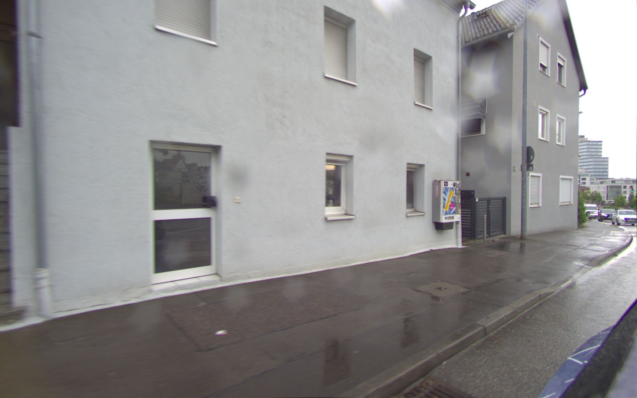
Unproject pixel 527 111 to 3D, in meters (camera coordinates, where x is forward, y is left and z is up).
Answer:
(11.18, -7.22, 2.73)

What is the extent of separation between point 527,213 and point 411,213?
18.5 ft

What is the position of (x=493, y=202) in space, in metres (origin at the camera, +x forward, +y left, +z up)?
(12.52, -6.81, -0.26)

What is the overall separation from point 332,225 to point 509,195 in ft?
29.4

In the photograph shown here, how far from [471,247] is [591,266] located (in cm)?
249

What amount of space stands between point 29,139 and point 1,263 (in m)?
1.36

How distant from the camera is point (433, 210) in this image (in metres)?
8.34

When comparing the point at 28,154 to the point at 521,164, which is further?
the point at 521,164

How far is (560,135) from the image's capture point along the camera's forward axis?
52.9ft

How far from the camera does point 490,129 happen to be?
495 inches

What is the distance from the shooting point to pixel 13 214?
336 cm

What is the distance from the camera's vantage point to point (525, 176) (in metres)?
12.6

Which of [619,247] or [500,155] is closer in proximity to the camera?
[619,247]

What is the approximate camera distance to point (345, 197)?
6692mm

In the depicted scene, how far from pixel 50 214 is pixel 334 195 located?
455 cm

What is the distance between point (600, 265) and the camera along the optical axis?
7664mm

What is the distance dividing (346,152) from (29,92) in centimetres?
464

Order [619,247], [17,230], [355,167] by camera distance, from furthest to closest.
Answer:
[619,247] → [355,167] → [17,230]

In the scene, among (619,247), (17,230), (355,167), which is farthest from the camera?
(619,247)

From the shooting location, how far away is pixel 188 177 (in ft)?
15.5

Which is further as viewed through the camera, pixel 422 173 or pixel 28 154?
pixel 422 173

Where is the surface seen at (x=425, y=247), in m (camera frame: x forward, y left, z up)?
(8.03, -2.72, -1.23)

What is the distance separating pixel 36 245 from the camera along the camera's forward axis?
11.4 ft
